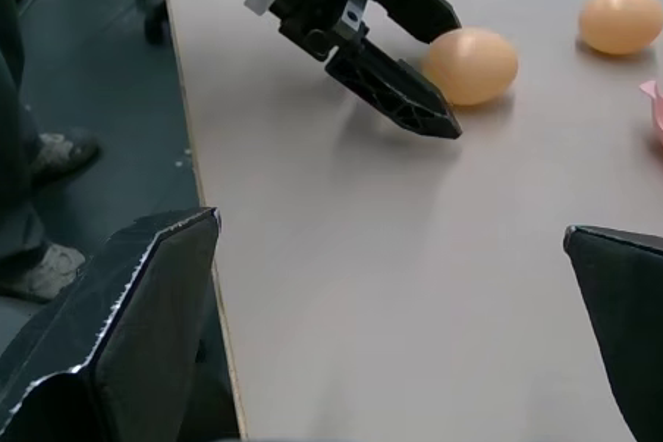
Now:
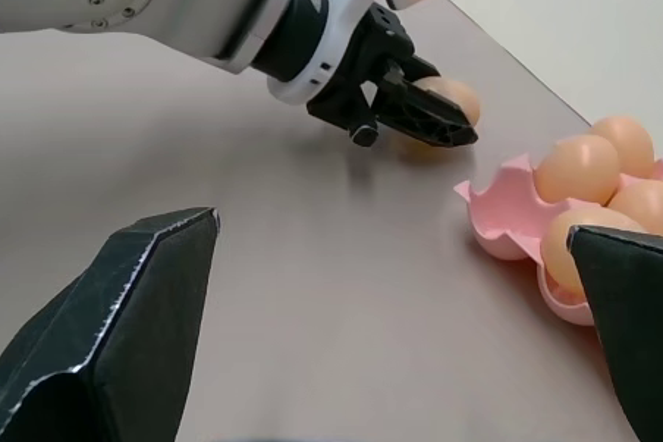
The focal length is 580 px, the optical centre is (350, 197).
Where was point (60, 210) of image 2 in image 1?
[279, 99]
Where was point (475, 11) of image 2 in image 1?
out of view
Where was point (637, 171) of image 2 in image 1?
out of view
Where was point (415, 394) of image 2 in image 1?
hidden
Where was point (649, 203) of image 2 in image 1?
out of view
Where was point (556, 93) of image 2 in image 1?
out of view
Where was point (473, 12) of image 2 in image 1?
out of view
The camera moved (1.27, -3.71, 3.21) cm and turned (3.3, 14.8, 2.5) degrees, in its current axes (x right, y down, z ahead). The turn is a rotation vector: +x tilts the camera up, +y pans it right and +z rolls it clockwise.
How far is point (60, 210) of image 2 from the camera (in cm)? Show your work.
Match in image 1: (279, 99)
Lens distortion: small
Without the rotation = (279, 99) rotated by (-3.3, -14.8, -2.5) degrees = (116, 134)
Shift in y = 134 − 210 = -76 px
Pixels from centre = 134 − 197 = -63 px
Depth = (focal length × move down − pixels from centre × move ahead) / shift = (580 × (-3.71) − (-63) × 3.21) / (-76) = (-2151.8 − (-202.23)) / (-76) = -1949.57 / (-76) = 25.7 cm
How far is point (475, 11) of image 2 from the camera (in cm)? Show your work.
Match in image 1: out of view, so can't triangulate
Depth ≈ 48.4 cm
